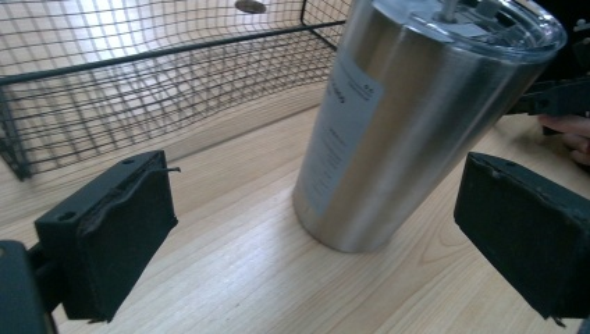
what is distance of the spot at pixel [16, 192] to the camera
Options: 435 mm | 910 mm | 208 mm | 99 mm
208 mm
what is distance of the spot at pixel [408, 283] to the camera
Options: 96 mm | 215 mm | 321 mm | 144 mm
215 mm
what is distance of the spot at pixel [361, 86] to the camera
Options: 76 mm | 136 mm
136 mm
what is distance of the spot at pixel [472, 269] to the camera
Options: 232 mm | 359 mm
232 mm
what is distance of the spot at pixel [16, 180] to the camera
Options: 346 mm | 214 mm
214 mm
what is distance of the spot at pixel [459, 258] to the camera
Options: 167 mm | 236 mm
236 mm
